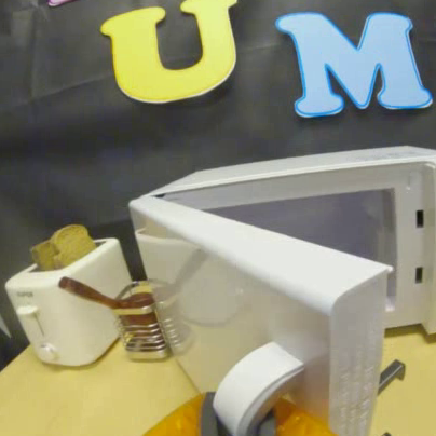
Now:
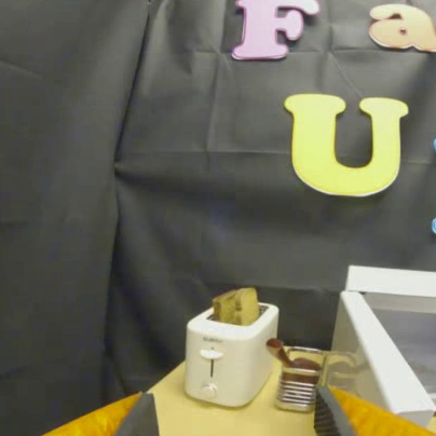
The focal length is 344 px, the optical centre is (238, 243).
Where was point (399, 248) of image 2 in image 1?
[261, 142]
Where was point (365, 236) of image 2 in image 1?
[217, 139]
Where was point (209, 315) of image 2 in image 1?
[34, 267]
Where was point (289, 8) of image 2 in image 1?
out of view
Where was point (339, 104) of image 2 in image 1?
[158, 12]
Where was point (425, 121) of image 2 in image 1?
[264, 8]
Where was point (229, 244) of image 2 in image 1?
[76, 188]
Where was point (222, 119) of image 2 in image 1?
[43, 64]
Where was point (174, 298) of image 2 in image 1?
hidden
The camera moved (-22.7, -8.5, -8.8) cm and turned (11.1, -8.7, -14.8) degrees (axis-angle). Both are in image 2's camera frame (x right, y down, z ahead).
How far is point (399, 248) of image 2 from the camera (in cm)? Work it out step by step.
Same point in image 1: (261, 142)
Lens distortion: too large to triangulate
Depth ≈ 88.8 cm
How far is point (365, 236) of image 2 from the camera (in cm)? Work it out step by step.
Same point in image 1: (217, 139)
Lens distortion: too large to triangulate
Depth ≈ 90.5 cm
